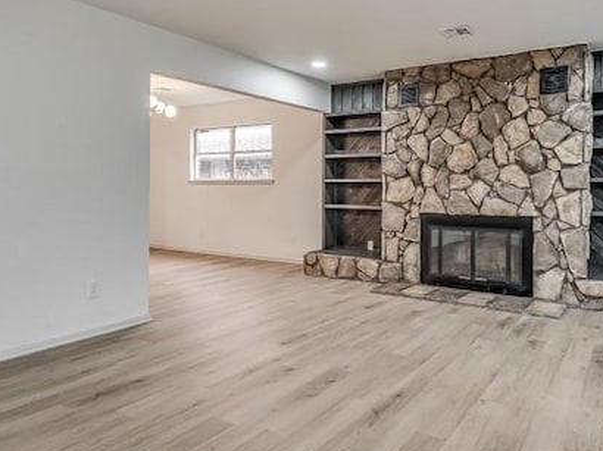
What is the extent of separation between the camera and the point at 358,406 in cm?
276

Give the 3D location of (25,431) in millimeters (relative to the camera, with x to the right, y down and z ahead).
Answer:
(-1328, 988, 2600)

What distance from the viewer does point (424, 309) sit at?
15.9 feet

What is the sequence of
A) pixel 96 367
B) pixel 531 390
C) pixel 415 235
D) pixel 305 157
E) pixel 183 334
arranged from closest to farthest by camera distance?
pixel 531 390 → pixel 96 367 → pixel 183 334 → pixel 415 235 → pixel 305 157

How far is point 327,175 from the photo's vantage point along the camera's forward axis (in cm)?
709

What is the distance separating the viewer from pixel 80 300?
13.2 ft

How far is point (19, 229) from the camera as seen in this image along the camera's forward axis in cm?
360

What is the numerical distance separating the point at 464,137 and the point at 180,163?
542 cm

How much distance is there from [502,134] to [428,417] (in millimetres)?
3632

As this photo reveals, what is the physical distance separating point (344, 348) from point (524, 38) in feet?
10.9

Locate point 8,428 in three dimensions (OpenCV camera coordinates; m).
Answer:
(-1.43, 0.99, 2.64)

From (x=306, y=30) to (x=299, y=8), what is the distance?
0.56m

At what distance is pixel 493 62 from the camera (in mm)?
5202

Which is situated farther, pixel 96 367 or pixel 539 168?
pixel 539 168

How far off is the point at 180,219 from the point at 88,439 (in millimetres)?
6836

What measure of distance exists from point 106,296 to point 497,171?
4057 millimetres

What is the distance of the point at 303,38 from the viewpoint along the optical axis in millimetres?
4624

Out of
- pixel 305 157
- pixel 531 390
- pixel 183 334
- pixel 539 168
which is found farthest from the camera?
pixel 305 157

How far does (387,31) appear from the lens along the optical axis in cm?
434

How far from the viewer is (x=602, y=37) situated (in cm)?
436

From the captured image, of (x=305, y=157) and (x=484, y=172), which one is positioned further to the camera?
(x=305, y=157)

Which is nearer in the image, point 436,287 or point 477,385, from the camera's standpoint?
point 477,385

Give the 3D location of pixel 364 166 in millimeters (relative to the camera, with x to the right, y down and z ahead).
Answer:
(911, -859, 7046)
